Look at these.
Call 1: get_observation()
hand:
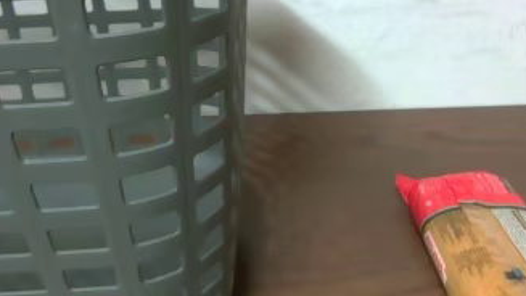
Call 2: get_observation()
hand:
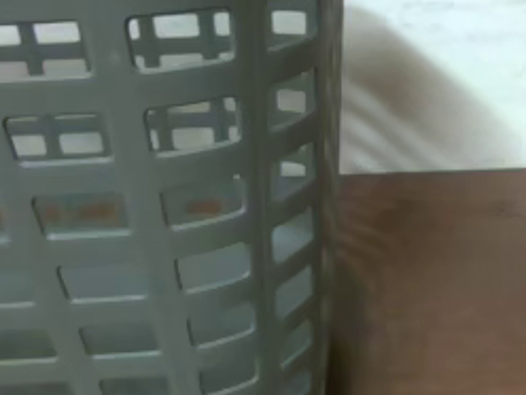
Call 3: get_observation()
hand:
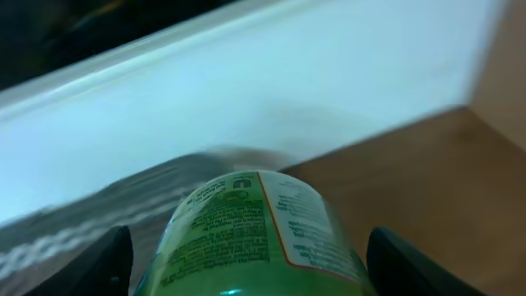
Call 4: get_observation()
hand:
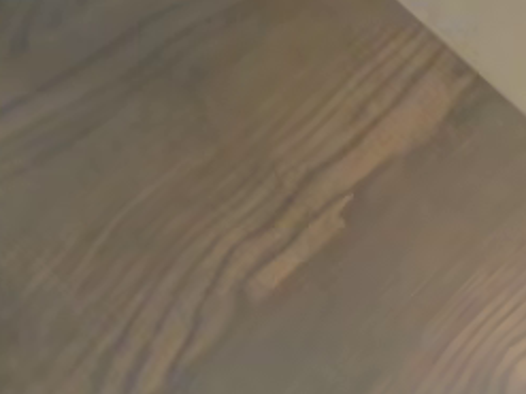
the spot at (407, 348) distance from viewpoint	51.3 cm
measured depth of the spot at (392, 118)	58.1 cm
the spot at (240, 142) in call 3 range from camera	58.9 cm
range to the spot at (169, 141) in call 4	55.8 cm
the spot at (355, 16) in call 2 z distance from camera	57.1 cm
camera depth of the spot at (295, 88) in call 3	52.7 cm
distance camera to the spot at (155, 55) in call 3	42.4 cm
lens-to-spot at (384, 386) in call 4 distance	50.1 cm
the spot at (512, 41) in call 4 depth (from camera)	55.4 cm
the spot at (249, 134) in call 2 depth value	19.5 cm
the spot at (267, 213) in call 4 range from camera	54.2 cm
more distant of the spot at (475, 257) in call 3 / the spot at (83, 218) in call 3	the spot at (83, 218) in call 3
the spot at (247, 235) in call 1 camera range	41.6 cm
